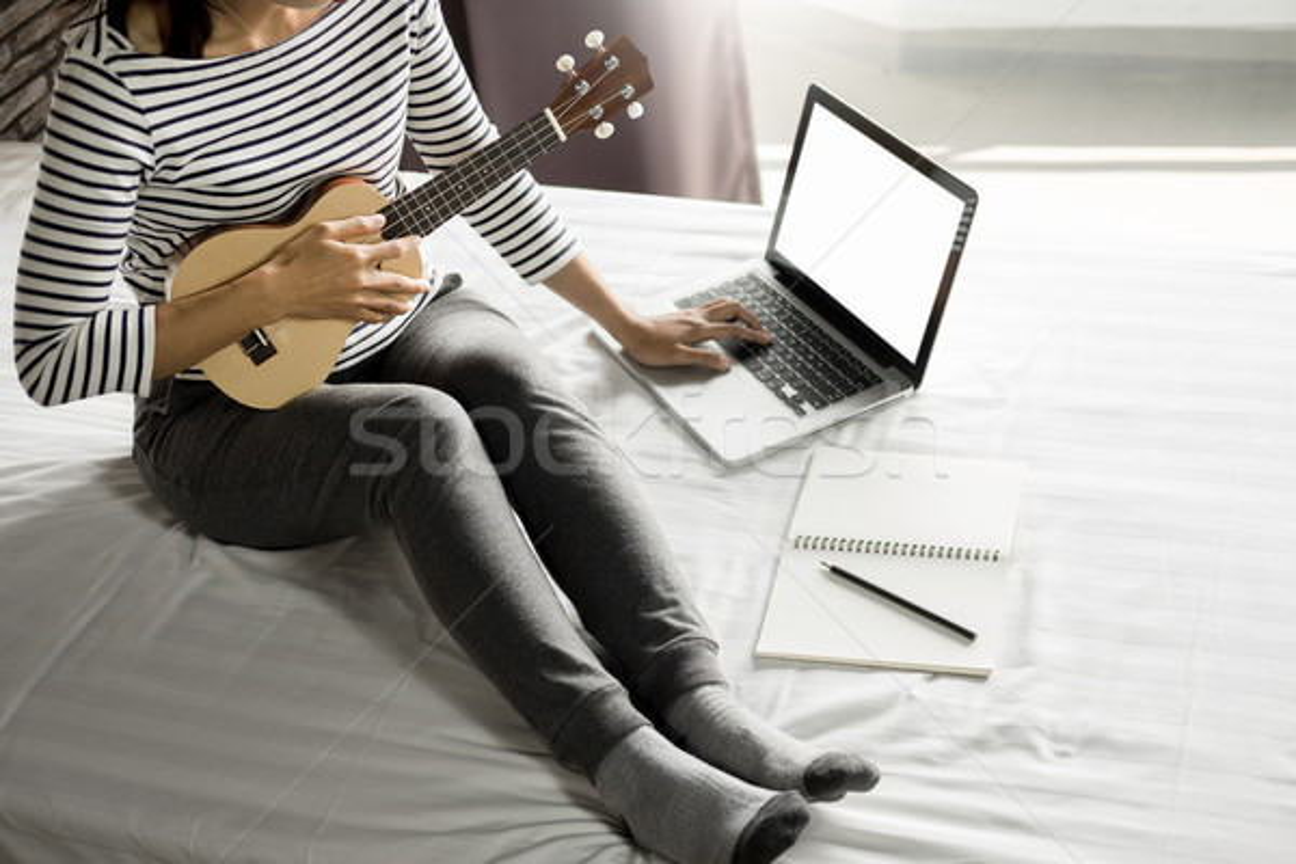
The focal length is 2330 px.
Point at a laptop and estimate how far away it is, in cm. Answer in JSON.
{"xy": [828, 292], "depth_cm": 265.0}
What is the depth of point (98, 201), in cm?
223.1
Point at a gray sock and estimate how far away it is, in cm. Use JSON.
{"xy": [763, 748], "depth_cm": 208.7}
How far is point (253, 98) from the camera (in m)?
2.327
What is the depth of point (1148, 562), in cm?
228.6
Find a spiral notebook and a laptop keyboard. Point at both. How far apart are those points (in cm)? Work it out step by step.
Spiral notebook: pixel (899, 556), depth: about 231.6 cm
Laptop keyboard: pixel (791, 348), depth: about 261.6 cm
Offset across the image: about 23.4 cm
Depth offset = 261.6 - 231.6 = 30.0 cm
Distance = sqrt(offset across the image^2 + depth offset^2) = sqrt(23.4^2 + 30.0^2) = 38.0 cm
